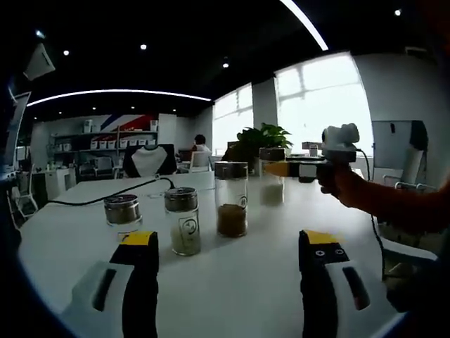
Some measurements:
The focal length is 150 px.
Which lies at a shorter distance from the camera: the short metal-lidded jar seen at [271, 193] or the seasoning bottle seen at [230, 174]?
In the depth comparison of the short metal-lidded jar seen at [271, 193] and the seasoning bottle seen at [230, 174], the closer one is the seasoning bottle.
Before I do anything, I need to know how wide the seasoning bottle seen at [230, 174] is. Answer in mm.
In reality, the seasoning bottle seen at [230, 174] is 50 millimeters wide.
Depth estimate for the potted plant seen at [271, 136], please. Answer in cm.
The depth of the potted plant seen at [271, 136] is 90.2 centimeters.
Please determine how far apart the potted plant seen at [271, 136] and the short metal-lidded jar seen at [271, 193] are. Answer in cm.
As the crow flies, the potted plant seen at [271, 136] to the short metal-lidded jar seen at [271, 193] is 69.0 centimeters.
